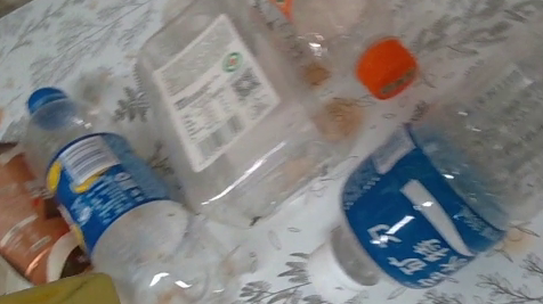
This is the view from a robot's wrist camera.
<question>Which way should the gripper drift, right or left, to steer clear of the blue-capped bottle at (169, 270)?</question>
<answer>right</answer>
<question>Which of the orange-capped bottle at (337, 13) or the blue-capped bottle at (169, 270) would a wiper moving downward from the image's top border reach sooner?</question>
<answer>the orange-capped bottle</answer>
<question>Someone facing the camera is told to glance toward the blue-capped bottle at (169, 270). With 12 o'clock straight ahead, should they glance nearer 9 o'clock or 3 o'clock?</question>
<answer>3 o'clock</answer>
